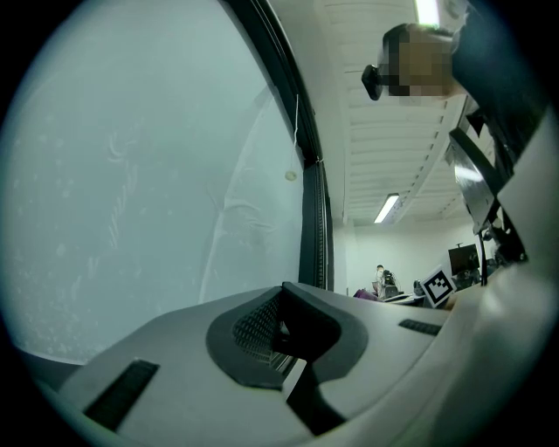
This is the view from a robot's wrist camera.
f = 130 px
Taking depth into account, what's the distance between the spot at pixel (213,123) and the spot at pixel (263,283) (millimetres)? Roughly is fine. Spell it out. two hundred sixty-seven millimetres
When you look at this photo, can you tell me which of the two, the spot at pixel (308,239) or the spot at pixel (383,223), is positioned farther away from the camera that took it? the spot at pixel (383,223)
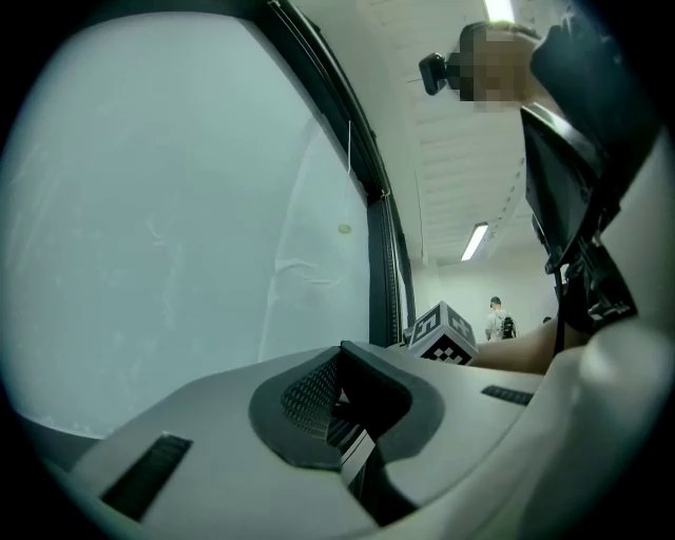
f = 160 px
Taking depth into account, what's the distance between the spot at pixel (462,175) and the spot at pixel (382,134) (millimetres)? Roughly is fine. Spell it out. one thousand seventy-four millimetres
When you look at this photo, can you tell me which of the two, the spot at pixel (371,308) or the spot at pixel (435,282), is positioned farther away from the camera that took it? the spot at pixel (435,282)
